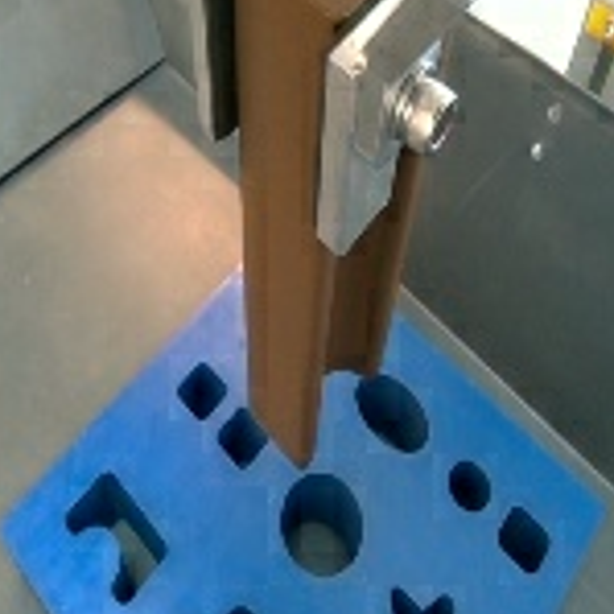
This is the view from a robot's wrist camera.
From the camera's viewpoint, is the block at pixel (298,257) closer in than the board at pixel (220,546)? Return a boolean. True
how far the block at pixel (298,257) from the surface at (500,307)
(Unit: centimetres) 30.3
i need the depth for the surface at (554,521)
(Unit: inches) 13.8
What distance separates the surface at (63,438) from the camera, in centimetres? 40.0
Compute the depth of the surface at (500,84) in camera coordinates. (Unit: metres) 0.383
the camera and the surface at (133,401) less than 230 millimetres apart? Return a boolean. False
